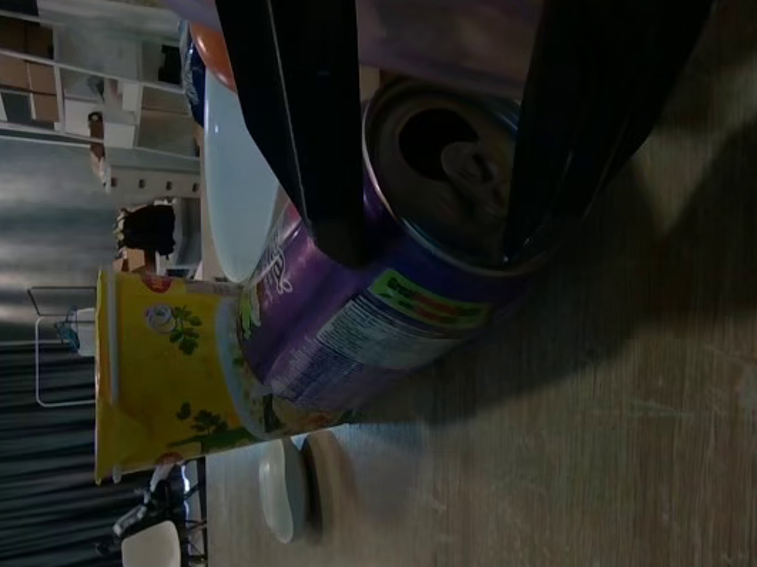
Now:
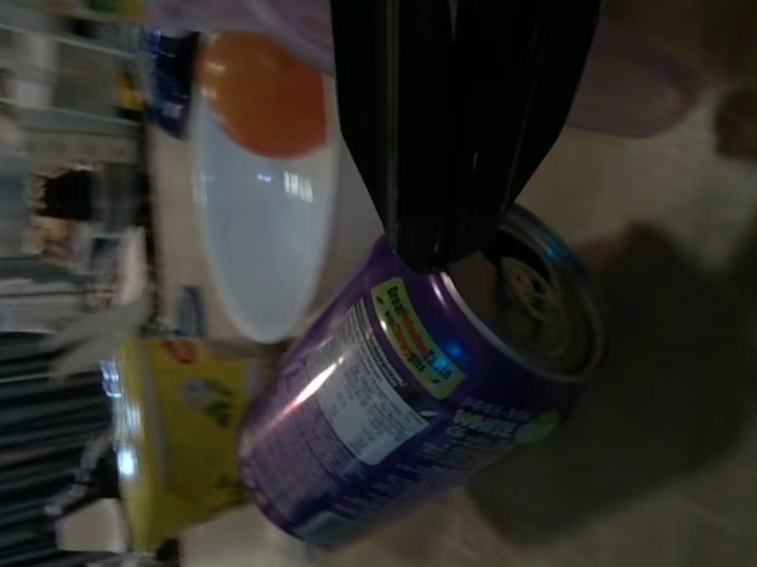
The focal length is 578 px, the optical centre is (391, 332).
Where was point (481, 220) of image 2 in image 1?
on the gripper
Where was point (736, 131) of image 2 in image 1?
moved
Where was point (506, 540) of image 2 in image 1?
[470, 477]
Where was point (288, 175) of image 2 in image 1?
hidden
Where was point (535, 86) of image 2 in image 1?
on the gripper
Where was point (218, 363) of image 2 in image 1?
[192, 297]
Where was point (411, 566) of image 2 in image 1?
[389, 526]
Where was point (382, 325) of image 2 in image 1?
moved
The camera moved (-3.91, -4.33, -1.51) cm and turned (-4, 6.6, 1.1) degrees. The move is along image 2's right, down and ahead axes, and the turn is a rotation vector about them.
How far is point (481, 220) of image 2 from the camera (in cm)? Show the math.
Same point in image 1: it moves with the camera, so can't triangulate
Estimated depth ≈ 8.5 cm
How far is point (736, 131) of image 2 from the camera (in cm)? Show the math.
Same point in image 1: it moved, so can't triangulate
Estimated depth ≈ 13.8 cm
